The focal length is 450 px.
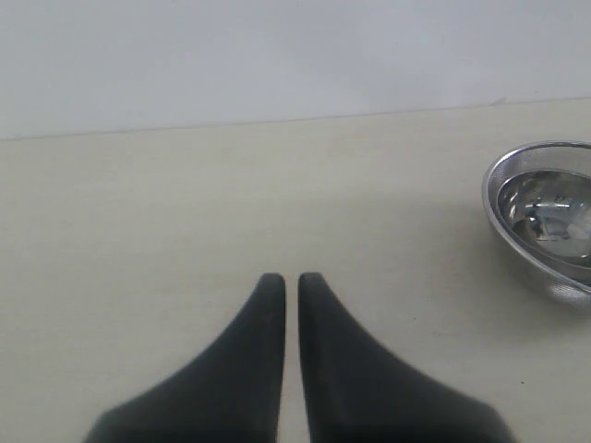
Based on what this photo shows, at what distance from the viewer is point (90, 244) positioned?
53.0cm

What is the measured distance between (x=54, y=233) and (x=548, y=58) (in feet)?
2.345

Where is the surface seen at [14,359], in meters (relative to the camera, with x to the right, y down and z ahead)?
(-0.261, 0.148, 0.429)

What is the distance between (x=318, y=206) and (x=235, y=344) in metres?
0.485

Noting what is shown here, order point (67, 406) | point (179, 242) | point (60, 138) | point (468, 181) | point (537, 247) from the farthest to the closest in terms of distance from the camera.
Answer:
point (60, 138), point (468, 181), point (179, 242), point (537, 247), point (67, 406)

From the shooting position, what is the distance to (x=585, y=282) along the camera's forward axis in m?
0.400

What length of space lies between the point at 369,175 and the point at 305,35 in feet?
0.679

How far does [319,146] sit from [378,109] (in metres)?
0.124

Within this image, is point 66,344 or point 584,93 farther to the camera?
point 584,93

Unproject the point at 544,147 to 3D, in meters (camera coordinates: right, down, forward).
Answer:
(0.284, -0.061, 0.520)

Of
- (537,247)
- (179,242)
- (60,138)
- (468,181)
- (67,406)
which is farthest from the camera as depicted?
(60,138)

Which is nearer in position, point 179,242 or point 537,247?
point 537,247

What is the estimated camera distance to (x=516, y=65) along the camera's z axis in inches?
26.69

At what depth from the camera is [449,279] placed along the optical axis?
0.483 m

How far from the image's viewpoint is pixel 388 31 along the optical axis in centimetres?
62.0

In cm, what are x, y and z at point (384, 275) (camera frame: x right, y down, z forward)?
(9.7, 8.0, 48.8)

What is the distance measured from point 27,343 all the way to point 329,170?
0.395 m

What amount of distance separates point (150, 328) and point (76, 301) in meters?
0.089

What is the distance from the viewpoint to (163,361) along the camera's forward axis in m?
0.423

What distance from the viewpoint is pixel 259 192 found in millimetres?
590

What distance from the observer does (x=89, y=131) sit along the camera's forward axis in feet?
2.261

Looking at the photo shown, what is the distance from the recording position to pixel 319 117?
0.709 metres

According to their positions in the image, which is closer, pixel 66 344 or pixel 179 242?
pixel 66 344
